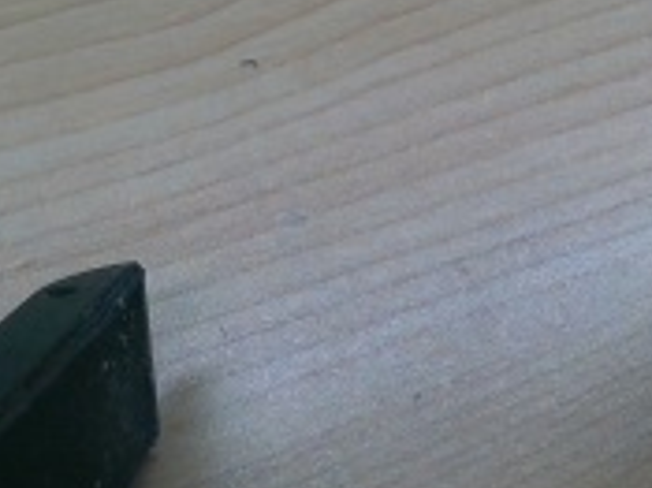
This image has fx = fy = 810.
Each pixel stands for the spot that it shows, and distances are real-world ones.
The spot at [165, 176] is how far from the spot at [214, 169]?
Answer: about 0.008 m
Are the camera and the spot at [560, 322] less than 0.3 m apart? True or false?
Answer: true
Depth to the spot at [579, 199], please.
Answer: about 0.124 m
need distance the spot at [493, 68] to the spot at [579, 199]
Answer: about 0.028 m
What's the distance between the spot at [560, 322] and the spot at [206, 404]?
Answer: about 0.052 m
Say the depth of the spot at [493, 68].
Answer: about 0.137 m
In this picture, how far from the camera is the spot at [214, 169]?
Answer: about 0.131 m
